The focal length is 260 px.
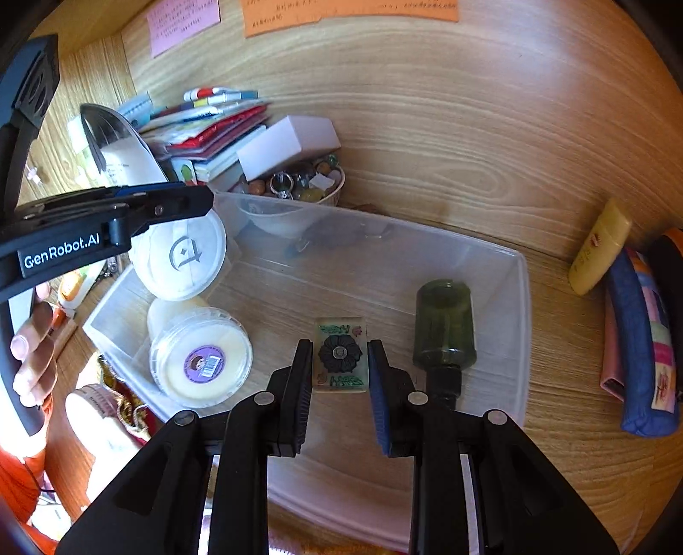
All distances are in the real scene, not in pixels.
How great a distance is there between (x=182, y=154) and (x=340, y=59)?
0.551 ft

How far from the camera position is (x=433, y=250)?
158 mm

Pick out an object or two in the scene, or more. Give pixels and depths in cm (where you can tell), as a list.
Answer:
- dark green bottle (446,325): 14.9 cm
- purple sticker (201,359): 13.8 cm
- white jar (179,261)
- small flower-patterned tile (342,372): 11.3 cm

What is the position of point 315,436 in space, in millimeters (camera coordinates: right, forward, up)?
(-14, 147, -98)

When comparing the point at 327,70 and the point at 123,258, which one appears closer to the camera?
the point at 327,70

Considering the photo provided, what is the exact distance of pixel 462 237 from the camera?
0.144 meters

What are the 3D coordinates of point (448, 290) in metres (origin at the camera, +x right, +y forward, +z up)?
(0.073, 0.164, -0.004)

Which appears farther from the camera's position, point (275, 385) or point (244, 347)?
point (244, 347)

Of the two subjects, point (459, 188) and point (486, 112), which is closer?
point (486, 112)

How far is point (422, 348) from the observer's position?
15.0 centimetres

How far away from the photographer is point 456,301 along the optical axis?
0.511 feet

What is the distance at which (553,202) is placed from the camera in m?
0.185

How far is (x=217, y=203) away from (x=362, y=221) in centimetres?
13.5

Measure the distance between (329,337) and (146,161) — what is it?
0.216 m

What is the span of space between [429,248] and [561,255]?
7.98 inches

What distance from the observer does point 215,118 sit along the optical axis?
7.02 inches

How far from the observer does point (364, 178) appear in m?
0.265

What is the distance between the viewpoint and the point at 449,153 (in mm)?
208
